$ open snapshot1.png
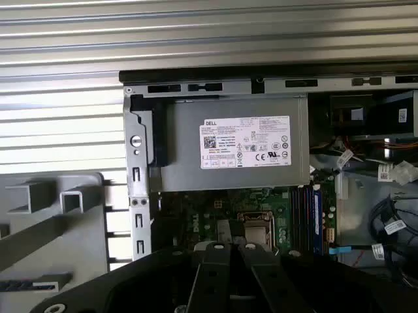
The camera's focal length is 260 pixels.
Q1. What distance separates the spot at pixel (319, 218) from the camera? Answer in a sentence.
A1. The spot at pixel (319, 218) sits about 13.6 inches away.

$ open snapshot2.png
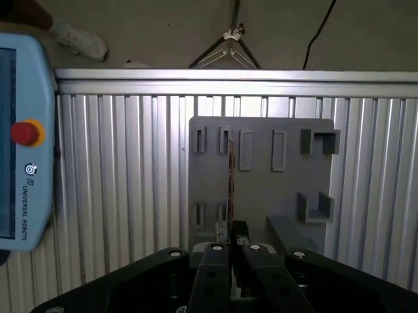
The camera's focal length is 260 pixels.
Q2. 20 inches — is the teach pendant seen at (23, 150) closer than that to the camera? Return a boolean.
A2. true

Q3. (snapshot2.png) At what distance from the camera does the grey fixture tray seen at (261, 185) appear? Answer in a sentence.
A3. The camera is 14.8 inches from the grey fixture tray seen at (261, 185).

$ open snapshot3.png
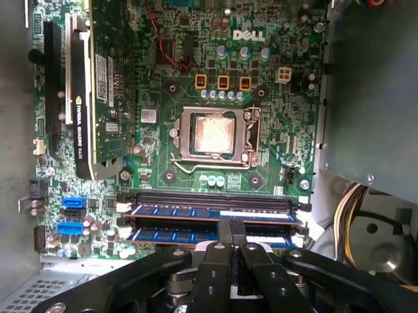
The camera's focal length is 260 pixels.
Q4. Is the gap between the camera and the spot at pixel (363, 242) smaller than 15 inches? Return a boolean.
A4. true

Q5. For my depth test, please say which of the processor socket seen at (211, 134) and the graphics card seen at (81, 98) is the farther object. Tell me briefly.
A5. Looks like the processor socket.

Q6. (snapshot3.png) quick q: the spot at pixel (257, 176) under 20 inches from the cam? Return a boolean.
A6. true

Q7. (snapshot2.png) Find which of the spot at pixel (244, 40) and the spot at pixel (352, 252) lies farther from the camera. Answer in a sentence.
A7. The more distant is the spot at pixel (244, 40).

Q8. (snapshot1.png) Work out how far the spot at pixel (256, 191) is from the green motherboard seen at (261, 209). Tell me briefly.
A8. 1.1 inches

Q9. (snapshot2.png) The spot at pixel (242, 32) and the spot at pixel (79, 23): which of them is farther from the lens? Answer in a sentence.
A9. The spot at pixel (79, 23) is farther.

